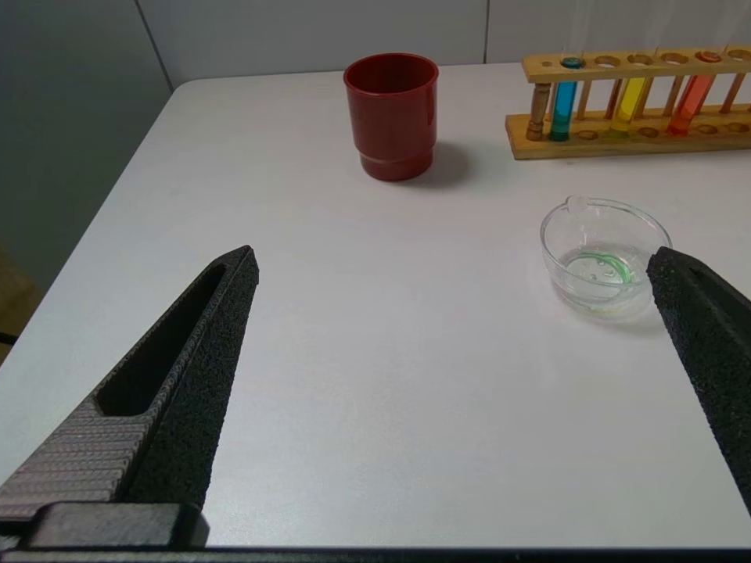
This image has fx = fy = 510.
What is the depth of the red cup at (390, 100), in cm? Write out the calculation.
Actual size ≈ 11.5 cm
Edge pixels: (390, 53), (390, 181)
Size in pixels = 181 - 53 = 128 px
Distance from the camera = focal length · actual size / size in pixels = 510 · 11.5 / 128 = 45.8 cm
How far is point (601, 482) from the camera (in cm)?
27.5
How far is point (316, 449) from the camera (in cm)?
29.6
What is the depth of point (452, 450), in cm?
29.1
